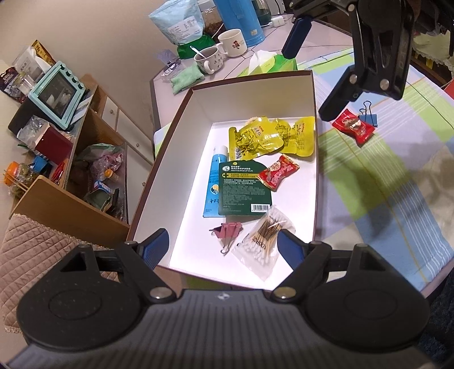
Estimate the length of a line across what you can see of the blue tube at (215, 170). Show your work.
True size: about 13.8 cm
Endpoints: (212, 217), (218, 146)
Apparent size = sqrt((218 - 212)^2 + (217 - 146)^2) = 71 px
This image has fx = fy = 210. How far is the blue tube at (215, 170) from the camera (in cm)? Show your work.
Depth = focal length * true size / apparent size = 210 * 13.8 / 71 = 40.8 cm
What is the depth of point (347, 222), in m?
0.28
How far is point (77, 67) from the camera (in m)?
0.95
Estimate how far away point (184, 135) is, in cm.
39.5
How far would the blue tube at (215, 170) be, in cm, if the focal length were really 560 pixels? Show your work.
Depth = focal length * true size / apparent size = 560 * 13.8 / 71 = 108.8 cm
